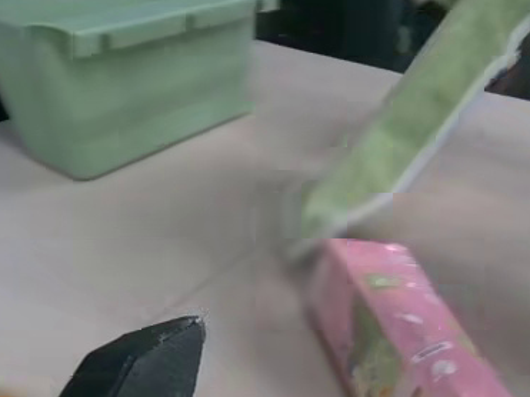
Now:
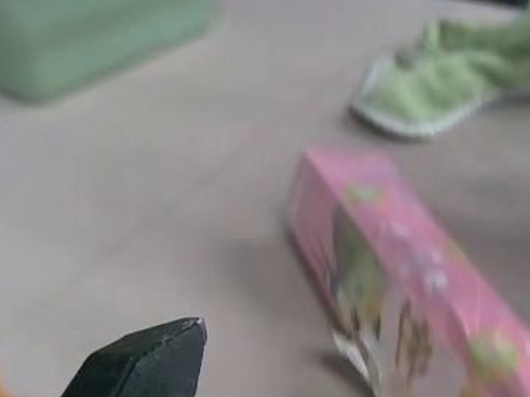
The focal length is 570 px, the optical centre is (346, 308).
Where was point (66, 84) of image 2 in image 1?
[111, 165]
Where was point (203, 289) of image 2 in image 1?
[228, 363]
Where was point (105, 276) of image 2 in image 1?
hidden
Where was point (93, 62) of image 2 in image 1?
[137, 145]
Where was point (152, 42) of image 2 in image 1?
[191, 127]
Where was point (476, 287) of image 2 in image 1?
[482, 376]
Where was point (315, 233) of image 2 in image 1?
[334, 315]
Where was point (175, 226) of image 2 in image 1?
[204, 302]
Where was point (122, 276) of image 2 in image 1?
hidden
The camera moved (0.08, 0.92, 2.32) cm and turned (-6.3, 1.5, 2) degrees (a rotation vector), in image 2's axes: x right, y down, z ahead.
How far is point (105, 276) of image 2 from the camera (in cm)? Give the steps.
Same point in image 1: hidden, so can't triangulate
Depth ≈ 32.0 cm
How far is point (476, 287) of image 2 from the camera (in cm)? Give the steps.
Same point in image 1: (482, 376)
Lens distortion: small
Without the rotation = (482, 376) rotated by (6.3, -1.5, -2) degrees = (467, 308)
Parallax in y = 308 − 287 = 21 px
Pixels from centre = 308 − 308 = 0 px
Depth = (focal length × move down − pixels from centre × move ahead) / parallax = (570 × 0.92 − 0 × 2.32) / 21 = (524.4 − 0) / 21 = 524.4 / 21 = 25.0 cm
